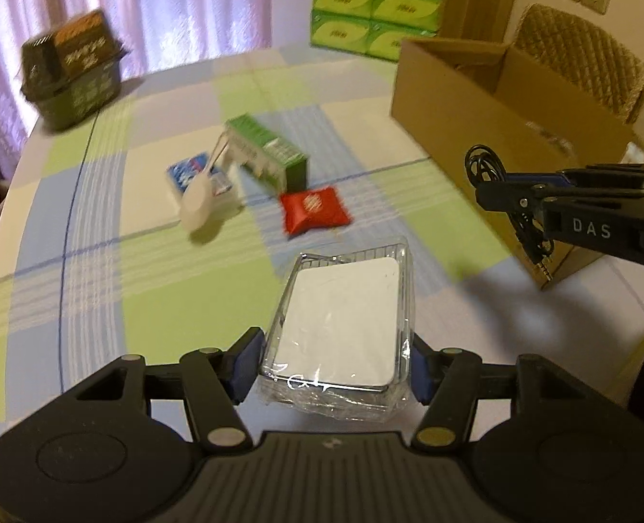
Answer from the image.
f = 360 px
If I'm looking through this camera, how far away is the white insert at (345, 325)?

roughly 14.4cm

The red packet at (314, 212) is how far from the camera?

roughly 34.7cm

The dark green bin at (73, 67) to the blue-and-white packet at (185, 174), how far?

roughly 32.3cm

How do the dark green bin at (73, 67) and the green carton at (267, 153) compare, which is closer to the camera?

the green carton

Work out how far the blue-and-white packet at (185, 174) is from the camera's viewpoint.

roughly 35.5cm

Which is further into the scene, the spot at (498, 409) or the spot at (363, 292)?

the spot at (498, 409)

